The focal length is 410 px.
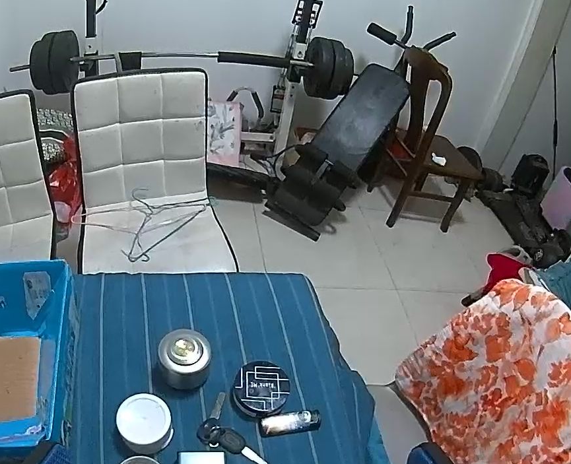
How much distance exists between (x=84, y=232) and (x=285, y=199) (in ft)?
3.358

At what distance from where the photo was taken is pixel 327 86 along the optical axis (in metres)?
1.917

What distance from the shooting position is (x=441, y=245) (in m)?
2.199

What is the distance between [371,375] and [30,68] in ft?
6.514

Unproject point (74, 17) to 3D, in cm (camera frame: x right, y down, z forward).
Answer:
(-104.8, -123.7, 176.7)

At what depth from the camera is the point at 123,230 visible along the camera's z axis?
3.780 ft

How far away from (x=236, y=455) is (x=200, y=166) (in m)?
1.009

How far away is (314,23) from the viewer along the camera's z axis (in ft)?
6.144

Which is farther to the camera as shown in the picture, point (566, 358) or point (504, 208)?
point (504, 208)

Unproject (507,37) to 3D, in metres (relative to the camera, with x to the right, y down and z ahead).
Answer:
(1.514, -1.416, 2.255)

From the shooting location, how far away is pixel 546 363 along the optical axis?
601 mm

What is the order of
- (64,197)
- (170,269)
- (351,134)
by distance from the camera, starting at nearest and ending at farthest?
(170,269), (64,197), (351,134)

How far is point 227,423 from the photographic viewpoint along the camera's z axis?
0.476m

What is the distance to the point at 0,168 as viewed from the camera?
1.016 m

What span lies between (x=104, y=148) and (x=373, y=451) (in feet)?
3.604

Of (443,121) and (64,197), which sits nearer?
(64,197)

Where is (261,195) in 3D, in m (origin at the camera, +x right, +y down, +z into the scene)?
(-0.127, -0.196, 2.174)

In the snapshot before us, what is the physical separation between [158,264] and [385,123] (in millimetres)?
1360

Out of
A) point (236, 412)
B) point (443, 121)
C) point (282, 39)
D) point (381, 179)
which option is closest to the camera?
point (236, 412)

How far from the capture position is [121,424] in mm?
412

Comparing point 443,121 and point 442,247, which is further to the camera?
point 443,121

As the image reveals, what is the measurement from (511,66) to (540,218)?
1113 mm

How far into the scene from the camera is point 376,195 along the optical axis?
242.2cm
